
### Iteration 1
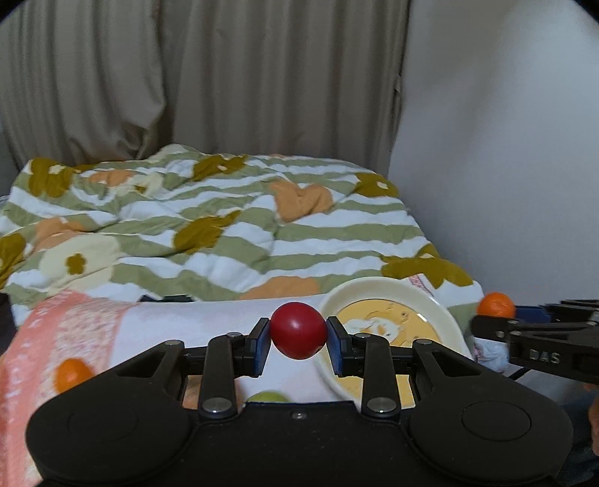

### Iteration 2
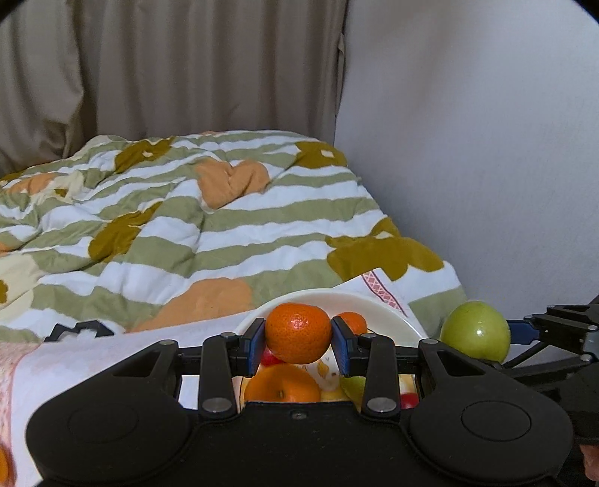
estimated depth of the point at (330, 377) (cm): 23.7
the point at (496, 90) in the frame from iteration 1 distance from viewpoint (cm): 56.7
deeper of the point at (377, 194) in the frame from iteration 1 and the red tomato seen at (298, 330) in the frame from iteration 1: point at (377, 194) in the frame from iteration 1
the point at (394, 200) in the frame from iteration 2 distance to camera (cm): 92.0
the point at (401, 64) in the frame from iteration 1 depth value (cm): 102.1
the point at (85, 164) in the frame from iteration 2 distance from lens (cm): 74.7
